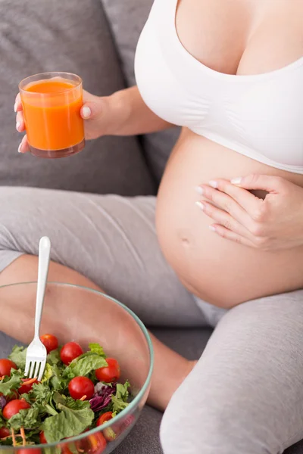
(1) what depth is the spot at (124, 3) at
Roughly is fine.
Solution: 132 cm
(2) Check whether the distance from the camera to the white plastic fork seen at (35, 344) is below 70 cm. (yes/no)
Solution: no
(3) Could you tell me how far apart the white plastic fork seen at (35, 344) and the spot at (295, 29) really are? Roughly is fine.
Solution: 46 cm
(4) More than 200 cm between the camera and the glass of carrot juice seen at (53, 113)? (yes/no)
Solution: no
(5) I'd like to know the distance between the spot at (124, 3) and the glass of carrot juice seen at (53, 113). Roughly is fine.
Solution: 36 cm
